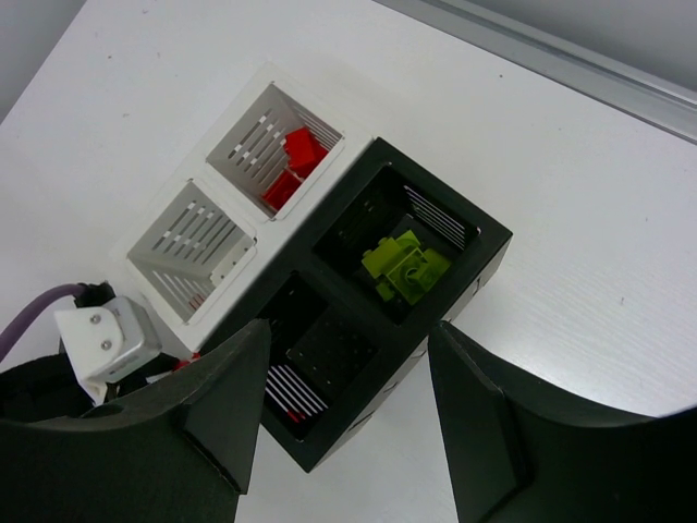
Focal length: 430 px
Input: I need to line up with the black container seen at (344, 343). How far sideways?
Output: Left by 6mm.
